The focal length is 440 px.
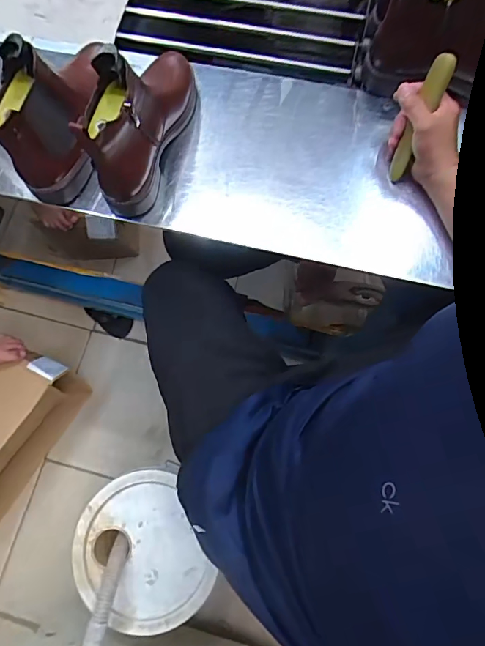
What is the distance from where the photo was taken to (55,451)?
126.2 centimetres

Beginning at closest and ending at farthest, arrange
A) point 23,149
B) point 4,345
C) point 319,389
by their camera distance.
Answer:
point 319,389 → point 23,149 → point 4,345

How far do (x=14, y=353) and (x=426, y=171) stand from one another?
0.972m

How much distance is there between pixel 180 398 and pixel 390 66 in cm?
57.1

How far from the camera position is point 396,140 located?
0.624 meters

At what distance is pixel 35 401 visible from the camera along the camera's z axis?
1.074 m

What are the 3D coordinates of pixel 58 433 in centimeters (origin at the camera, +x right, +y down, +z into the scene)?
(-52.8, 31.8, 126.0)

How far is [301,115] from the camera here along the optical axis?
68.3 cm

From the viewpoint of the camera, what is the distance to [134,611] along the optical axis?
0.853 meters

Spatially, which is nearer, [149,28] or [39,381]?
[149,28]

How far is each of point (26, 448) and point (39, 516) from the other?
0.250 meters

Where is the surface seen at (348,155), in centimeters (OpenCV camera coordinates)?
(16.1, -25.4, 66.8)

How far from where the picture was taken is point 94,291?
1180 mm

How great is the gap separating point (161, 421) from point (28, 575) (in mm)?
549

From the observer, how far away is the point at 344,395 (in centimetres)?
41.6

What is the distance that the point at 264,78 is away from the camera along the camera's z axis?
71.2 cm

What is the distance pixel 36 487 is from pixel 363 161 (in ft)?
4.005

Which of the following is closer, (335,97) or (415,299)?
(415,299)

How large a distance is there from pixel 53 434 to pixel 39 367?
0.263m

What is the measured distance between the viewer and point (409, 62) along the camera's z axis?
2.088 feet

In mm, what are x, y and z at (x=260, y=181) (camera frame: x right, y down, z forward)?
(27, -211, 653)

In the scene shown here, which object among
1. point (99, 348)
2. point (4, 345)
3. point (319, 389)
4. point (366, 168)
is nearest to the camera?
point (319, 389)

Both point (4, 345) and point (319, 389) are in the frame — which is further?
point (4, 345)
